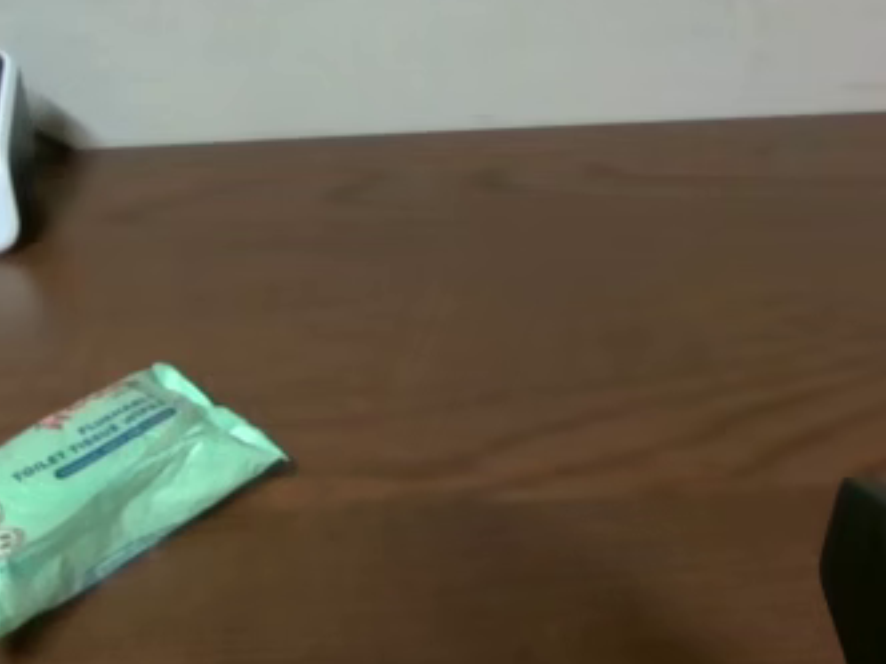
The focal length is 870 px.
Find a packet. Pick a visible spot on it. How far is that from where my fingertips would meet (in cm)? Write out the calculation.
Where the fingertips would meet: pixel (374, 567), depth ≈ 9.5 cm
Packet: pixel (121, 468), depth ≈ 30.8 cm
Forward = object depth − fingertip depth = 30.8 − 9.5 = 21.3 cm
Right of the fingertips ≈ -9.1 cm
Down from the fingertips ≈ 4.3 cm
Total distance = √(forward² + right² + down²) = √(21.3² + (-9.1)² + 4.3²) = 23.6 cm
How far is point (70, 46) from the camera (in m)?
0.570
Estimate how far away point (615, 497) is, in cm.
31.6
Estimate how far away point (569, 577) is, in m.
0.286
